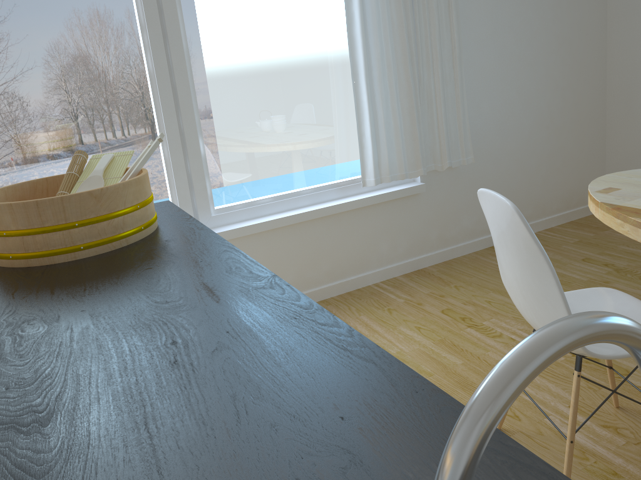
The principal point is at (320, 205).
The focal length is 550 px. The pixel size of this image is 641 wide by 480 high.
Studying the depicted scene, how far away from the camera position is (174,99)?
8.95 ft

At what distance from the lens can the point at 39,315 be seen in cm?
88

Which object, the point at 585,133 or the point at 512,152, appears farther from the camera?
the point at 585,133

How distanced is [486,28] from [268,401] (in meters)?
3.30

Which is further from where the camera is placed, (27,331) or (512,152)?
(512,152)

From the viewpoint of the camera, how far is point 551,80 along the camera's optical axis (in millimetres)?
3733

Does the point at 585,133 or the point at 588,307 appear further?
the point at 585,133

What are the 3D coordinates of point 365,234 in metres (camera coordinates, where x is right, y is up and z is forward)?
(0.26, -0.17, 3.24)

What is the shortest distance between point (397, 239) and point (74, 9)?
6.88ft

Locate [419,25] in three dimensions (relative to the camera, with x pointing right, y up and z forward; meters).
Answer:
(0.55, 1.00, 3.07)

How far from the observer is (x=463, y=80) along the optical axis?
3308 millimetres

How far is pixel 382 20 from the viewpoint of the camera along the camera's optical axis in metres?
2.96

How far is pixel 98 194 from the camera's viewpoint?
45.7 inches

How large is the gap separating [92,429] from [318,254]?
257cm

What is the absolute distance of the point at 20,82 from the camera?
7.87 feet

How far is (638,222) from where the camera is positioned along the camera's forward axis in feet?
5.50

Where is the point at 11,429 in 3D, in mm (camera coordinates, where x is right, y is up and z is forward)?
(-322, -234, 578)

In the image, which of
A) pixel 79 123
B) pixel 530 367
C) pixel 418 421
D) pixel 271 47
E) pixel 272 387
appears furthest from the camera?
pixel 271 47

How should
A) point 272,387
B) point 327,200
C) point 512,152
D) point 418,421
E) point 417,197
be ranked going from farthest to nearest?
point 512,152 > point 417,197 > point 327,200 > point 272,387 > point 418,421

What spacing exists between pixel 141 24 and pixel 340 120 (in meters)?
1.17

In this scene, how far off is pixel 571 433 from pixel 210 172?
6.54ft

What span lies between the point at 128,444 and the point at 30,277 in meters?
0.67

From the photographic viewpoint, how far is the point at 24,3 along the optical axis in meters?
2.36
